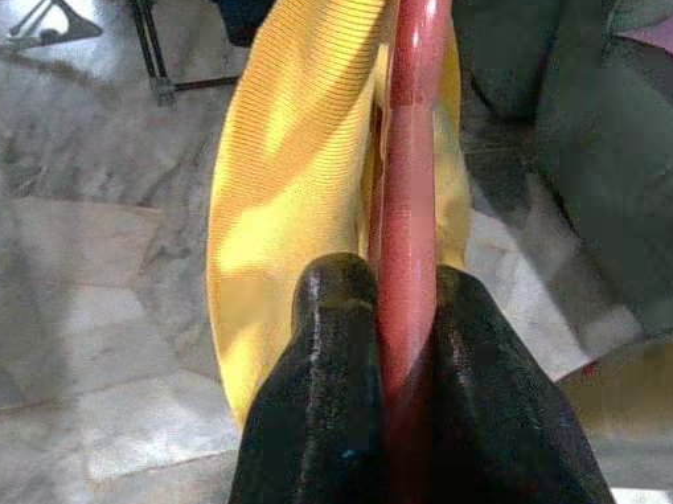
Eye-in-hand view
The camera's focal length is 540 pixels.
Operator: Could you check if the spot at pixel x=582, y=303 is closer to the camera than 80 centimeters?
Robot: no
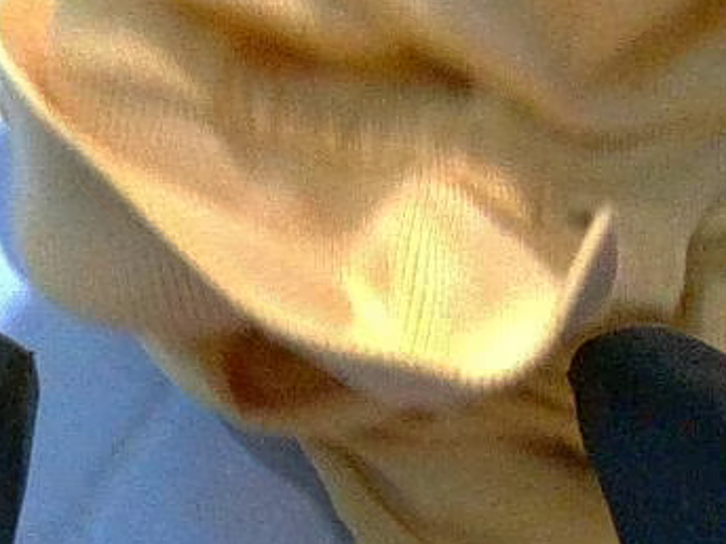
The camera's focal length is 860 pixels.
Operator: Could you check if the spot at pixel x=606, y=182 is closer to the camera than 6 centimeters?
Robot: no
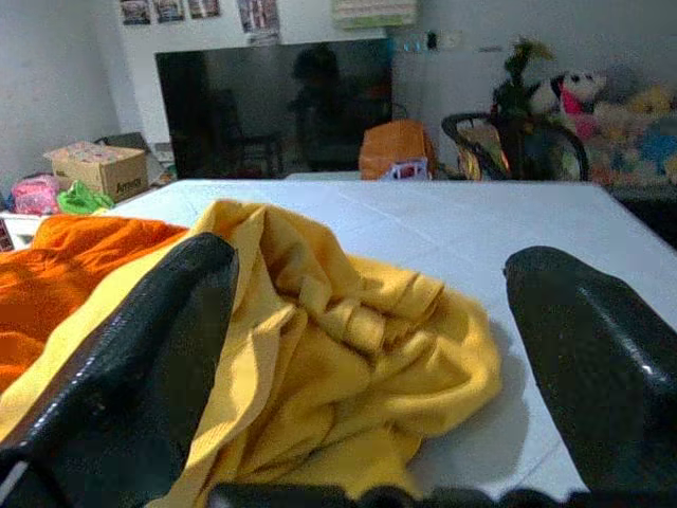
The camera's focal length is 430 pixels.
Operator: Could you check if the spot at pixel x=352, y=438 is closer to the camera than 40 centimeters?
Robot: yes
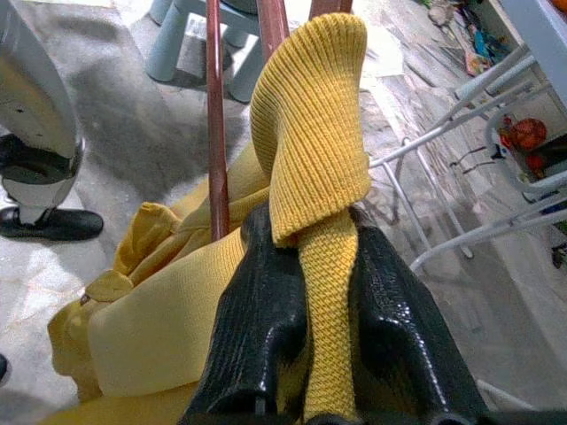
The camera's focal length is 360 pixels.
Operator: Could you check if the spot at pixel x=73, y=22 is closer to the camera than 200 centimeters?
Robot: yes
